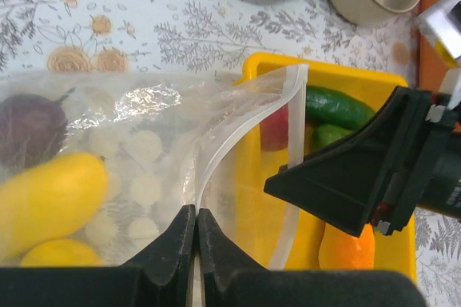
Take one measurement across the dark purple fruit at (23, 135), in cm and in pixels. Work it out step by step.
Real span ≈ 7.2 cm
Edges: (13, 168), (36, 95)
Apparent span = √((36 − 13)² + (168 − 95)²) = 77 px
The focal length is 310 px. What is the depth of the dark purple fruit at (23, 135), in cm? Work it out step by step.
Distance from the camera = focal length × real span / apparent span = 310 × 7.2 / 77 = 29.0 cm
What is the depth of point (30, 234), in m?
0.246
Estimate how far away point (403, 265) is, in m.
0.405
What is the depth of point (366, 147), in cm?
20.0
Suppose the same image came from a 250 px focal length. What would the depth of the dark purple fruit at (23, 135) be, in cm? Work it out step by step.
Distance from the camera = focal length × real span / apparent span = 250 × 7.2 / 77 = 23.4 cm
